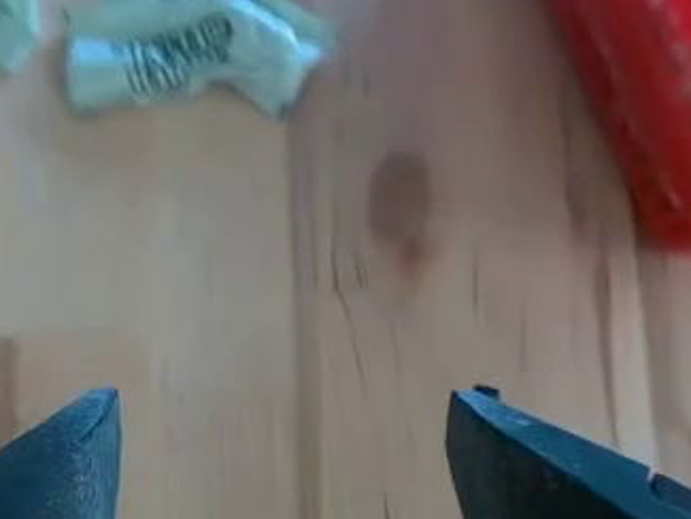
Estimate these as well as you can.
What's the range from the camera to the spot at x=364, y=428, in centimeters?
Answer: 17.5 centimeters
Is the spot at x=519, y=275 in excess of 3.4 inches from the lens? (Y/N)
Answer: Y
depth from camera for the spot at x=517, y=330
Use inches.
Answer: 7.5 inches
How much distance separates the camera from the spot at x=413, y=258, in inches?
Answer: 7.5 inches
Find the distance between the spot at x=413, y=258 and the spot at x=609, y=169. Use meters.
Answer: 0.064 meters
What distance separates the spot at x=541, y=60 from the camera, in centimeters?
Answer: 21.5 centimeters
